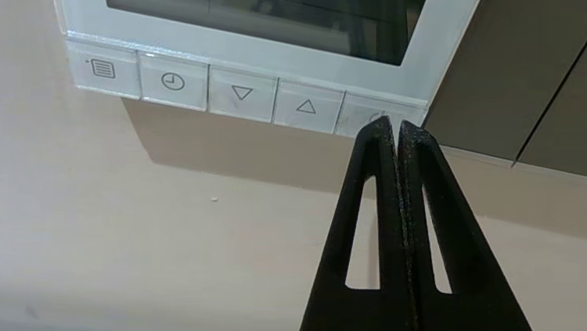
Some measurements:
Input: How far would I have to move to get from the surface at <225, 16> to the surface at <135, 147> in a straight line in meters? Just the number.
Output: 0.074
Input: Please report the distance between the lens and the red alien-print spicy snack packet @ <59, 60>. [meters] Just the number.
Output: Not in this picture.
Input: Camera-to-surface at <234, 68> range in meters? Just the number.
Output: 0.122
Input: buttons visible? Reply YES or NO.
Output: YES.
